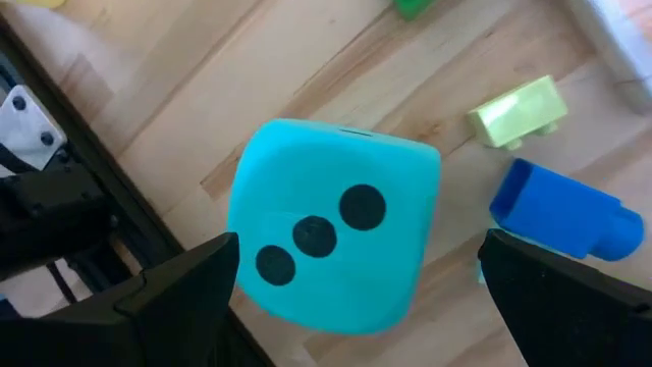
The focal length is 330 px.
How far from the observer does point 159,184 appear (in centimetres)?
23.7

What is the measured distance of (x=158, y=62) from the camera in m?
0.218

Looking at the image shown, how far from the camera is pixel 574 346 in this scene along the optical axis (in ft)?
0.228

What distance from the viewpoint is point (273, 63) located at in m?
0.198

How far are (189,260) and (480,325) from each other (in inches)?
7.19

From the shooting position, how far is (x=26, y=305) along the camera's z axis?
0.974 ft

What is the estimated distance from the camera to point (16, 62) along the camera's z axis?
0.229 meters

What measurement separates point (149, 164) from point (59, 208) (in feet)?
0.209

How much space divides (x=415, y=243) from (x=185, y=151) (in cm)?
17.4

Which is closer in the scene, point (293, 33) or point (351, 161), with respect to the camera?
point (351, 161)

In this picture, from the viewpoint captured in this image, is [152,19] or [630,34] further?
[152,19]

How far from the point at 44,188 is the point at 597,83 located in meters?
0.297

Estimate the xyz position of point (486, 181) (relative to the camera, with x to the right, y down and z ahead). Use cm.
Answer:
(8.7, -0.3, 18.1)

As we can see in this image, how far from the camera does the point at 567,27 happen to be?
6.23 inches

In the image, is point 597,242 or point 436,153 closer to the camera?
point 436,153

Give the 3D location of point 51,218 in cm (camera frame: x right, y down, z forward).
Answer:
(-15.4, 1.8, 18.1)

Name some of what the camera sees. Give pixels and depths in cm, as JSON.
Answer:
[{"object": "teal die", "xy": [331, 240], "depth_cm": 12.4}, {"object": "blue block", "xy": [565, 213], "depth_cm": 14.6}]

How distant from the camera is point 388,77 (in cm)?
18.4
